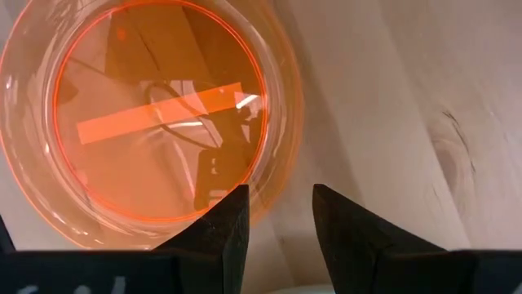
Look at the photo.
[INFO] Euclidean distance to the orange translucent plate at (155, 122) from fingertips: 8 centimetres
